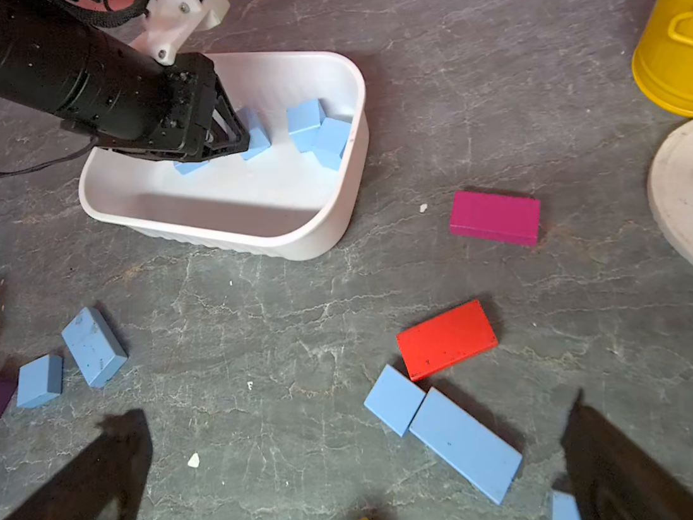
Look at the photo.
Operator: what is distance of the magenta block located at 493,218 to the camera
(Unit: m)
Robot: Approximately 0.306 m
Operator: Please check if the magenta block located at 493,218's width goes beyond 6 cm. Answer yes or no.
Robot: No
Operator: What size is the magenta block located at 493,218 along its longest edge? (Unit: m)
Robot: Approximately 0.061 m
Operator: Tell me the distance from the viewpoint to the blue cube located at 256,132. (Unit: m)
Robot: Approximately 0.393 m
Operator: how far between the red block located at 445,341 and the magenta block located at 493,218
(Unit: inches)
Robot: Approximately 3.5 in
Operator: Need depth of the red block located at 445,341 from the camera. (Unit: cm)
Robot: Approximately 27.8 cm
